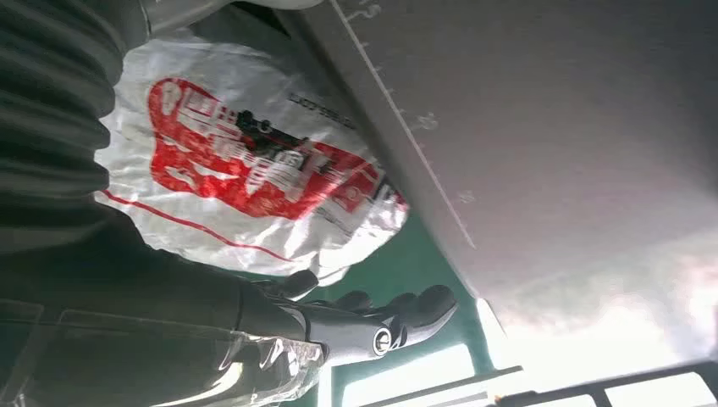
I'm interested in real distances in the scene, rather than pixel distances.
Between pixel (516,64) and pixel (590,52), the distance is 26 millimeters.
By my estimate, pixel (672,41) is 126 millimeters from the camera.
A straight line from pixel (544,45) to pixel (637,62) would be 36 millimeters long.
